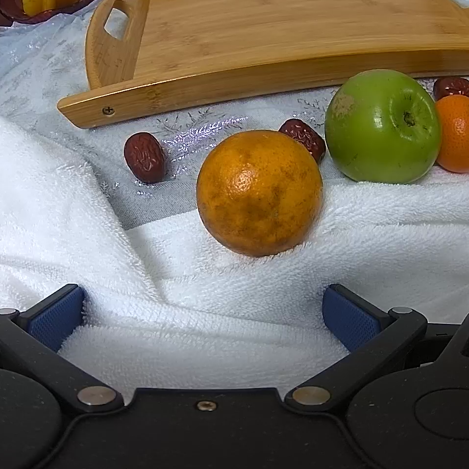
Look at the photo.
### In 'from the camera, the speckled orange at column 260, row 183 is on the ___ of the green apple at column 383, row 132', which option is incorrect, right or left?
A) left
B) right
B

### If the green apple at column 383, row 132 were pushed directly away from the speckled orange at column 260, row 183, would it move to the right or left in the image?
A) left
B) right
B

